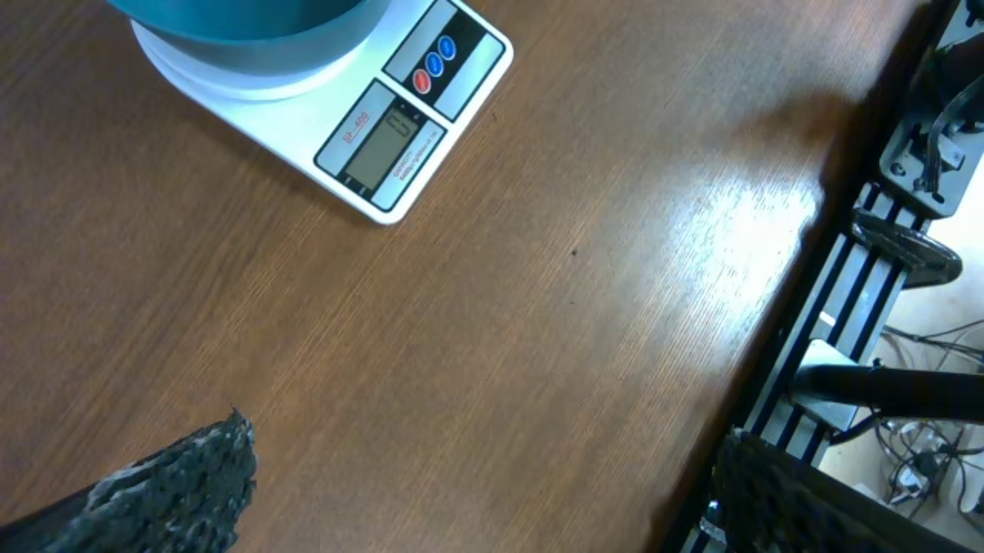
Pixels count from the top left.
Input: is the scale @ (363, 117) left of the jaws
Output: Yes
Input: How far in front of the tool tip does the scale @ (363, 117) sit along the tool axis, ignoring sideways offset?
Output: 250 millimetres in the pointing direction.
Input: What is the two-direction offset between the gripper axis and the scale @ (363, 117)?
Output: It's 80 millimetres to the left and 25 millimetres up in the gripper's frame.
